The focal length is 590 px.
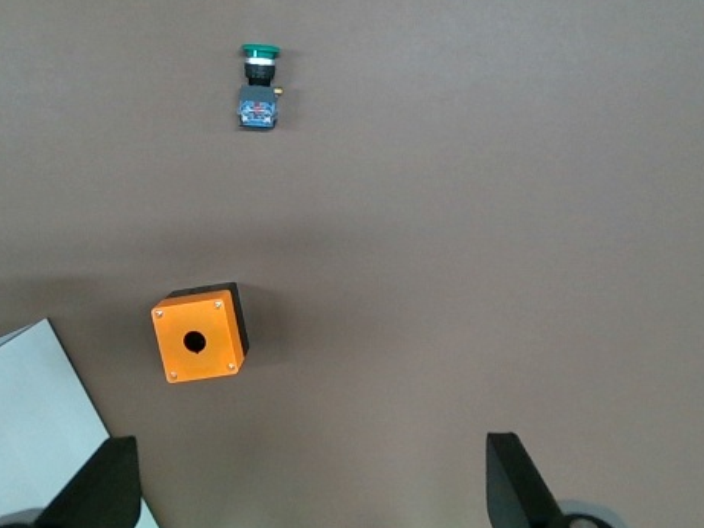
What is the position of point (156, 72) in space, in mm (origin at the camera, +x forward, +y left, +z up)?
(577, 195, 191)

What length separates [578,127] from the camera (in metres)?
0.58

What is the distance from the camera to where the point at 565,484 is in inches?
26.69

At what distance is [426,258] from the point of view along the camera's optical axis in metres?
0.62

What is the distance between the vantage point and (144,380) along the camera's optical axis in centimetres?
65.6

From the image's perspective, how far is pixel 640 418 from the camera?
2.155ft

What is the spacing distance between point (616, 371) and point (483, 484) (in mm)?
194

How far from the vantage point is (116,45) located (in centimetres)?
57.1

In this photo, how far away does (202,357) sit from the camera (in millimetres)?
582

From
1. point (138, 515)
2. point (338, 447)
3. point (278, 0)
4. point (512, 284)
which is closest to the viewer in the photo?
point (138, 515)

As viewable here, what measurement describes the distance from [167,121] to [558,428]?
20.92 inches

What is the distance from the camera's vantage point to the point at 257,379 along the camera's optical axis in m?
0.65

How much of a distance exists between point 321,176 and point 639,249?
0.34 m

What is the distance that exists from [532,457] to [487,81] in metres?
0.41

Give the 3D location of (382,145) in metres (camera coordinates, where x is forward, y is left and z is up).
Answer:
(0.590, -0.031, 0.119)

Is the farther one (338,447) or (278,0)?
(338,447)

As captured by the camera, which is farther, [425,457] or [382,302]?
[425,457]

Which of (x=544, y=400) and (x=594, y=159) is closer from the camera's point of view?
(x=594, y=159)

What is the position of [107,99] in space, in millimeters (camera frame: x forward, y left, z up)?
(584, 246, 166)

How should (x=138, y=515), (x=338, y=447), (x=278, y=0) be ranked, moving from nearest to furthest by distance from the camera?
(x=138, y=515), (x=278, y=0), (x=338, y=447)

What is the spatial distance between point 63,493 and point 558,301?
1.883 feet

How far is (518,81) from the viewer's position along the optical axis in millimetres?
572

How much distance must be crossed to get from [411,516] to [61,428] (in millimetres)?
390
